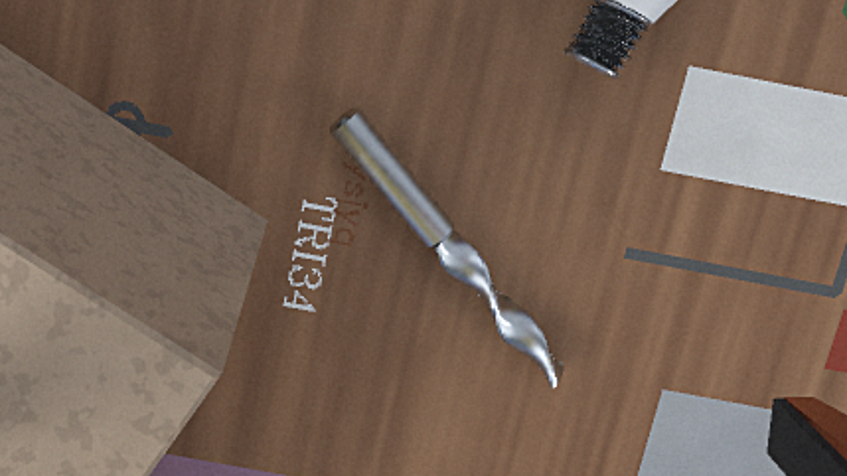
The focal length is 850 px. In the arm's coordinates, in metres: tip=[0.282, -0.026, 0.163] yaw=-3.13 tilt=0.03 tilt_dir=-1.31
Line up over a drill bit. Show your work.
Drill bit: pixel (439, 236)
Going straight down, the gripper lands at: (346, 249)
Gap right in the image: about 0.018 m
Gap up in the image: about 0.006 m
Image right, in the arm's axes = (cos(yaw), sin(yaw)) = (cos(-3.13), sin(-3.13)) = (-1.000, -0.012)
Image up, in the arm's axes = (-sin(yaw), cos(yaw)) = (0.012, -1.000)
Move = gap right * image right + gap up * image up = 0.018 * (-1.000, -0.012) + 0.006 * (0.012, -1.000) = (-0.018, -0.006) m
New position = tip + move = (0.282, -0.026) + (-0.018, -0.006) = (0.264, -0.032) m
Length of the move = sqrt((-0.018)^2 + (-0.006)^2) = 0.019 m
Lined up already (within 0.02 m)? 0.019 < 0.02, so yes
